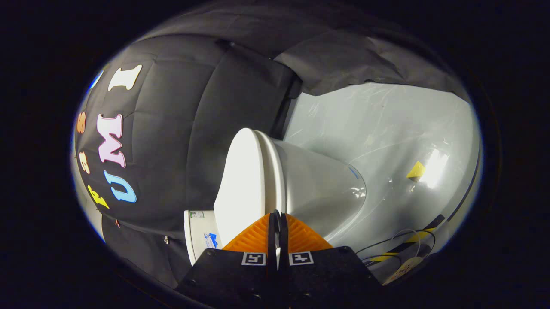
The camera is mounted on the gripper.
If I'm looking through this camera, how far away is the black booth wall at (172, 141)? Use a full sentence.
Seen from the camera, the black booth wall at (172, 141) lies at a depth of 58.3 cm.

How far is the pale floor at (386, 141) located from the black booth wall at (172, 141)? Use a full sentence.
The pale floor at (386, 141) and the black booth wall at (172, 141) sit about 92.6 cm from each other.

which of point (301, 238) and the pale floor at (386, 141) does the camera see from farther away
Use a full sentence.
Seen from the camera, of point (301, 238) and the pale floor at (386, 141) the further one is the pale floor at (386, 141).

